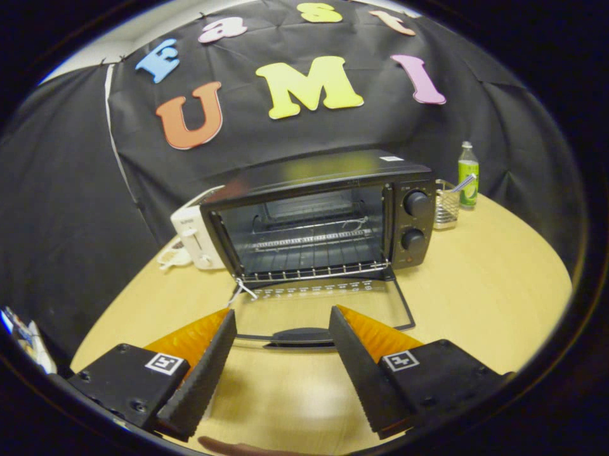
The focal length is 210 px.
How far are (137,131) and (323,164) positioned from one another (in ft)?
2.938

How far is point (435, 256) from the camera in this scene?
31.2 cm

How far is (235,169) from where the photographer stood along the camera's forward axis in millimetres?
677

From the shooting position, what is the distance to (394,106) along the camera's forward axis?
1.806ft

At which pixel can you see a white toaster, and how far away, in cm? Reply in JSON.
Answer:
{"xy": [194, 239], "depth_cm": 35.0}

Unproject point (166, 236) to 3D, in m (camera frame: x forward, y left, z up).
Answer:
(0.813, 0.637, -0.040)

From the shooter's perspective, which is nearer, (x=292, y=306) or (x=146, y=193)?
(x=292, y=306)

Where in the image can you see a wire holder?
[446,206]

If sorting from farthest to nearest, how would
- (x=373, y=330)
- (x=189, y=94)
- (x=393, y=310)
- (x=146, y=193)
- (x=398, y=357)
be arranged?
(x=146, y=193) > (x=189, y=94) > (x=393, y=310) > (x=373, y=330) > (x=398, y=357)

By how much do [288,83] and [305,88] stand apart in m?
0.064

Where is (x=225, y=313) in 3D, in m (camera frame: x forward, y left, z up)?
(0.125, 0.053, -0.068)

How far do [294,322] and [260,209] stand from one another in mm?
288

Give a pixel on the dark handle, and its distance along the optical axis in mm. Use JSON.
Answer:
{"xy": [303, 335], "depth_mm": 217}

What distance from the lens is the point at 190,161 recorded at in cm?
66.9

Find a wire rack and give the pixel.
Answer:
(309, 244)

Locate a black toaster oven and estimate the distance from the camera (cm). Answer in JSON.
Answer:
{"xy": [320, 216], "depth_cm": 44.9}

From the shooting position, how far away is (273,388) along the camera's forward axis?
5.86 inches

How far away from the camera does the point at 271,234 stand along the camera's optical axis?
40.7cm

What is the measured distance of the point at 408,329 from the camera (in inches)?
7.73

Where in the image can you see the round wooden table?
(481, 297)

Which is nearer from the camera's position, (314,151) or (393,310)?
(393,310)

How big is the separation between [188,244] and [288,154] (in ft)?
1.522

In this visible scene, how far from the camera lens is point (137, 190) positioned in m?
0.706
